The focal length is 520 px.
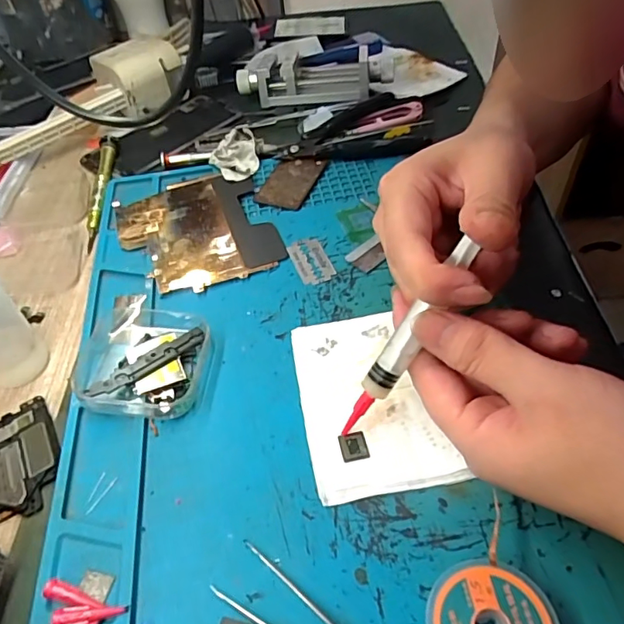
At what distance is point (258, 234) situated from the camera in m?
0.355

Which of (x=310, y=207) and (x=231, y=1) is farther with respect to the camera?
(x=231, y=1)

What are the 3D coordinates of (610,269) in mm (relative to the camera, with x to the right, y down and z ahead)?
(687, -97, 1191)

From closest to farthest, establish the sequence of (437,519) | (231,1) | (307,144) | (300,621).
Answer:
(300,621)
(437,519)
(307,144)
(231,1)

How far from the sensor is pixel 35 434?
26.7cm

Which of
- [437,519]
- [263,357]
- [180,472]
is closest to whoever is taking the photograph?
[437,519]

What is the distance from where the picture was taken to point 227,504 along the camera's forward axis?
23.6 centimetres

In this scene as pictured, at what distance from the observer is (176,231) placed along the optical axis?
36.2cm

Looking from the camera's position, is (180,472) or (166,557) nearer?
(166,557)

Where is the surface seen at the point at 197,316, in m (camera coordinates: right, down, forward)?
(-0.069, 0.003, 0.312)

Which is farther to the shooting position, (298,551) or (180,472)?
(180,472)

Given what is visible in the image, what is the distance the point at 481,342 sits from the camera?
0.676 ft

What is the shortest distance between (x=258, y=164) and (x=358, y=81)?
4.90 inches

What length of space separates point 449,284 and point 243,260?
0.551ft

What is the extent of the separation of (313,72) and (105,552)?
416 mm

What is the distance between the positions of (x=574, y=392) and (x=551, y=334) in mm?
43

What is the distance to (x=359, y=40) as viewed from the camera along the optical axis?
20.96 inches

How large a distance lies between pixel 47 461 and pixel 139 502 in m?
0.055

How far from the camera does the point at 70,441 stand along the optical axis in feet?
0.856

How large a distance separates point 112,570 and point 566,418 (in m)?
0.191

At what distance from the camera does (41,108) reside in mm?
511

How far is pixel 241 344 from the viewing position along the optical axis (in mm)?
296

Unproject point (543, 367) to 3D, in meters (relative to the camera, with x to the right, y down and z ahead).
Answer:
(0.085, 0.020, 0.190)
